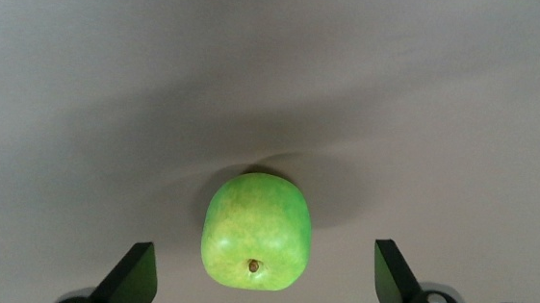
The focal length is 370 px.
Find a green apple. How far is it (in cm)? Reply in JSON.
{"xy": [256, 233], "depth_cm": 23.6}
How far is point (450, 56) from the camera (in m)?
0.240
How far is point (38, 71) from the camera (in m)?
0.248
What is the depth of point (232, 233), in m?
0.238
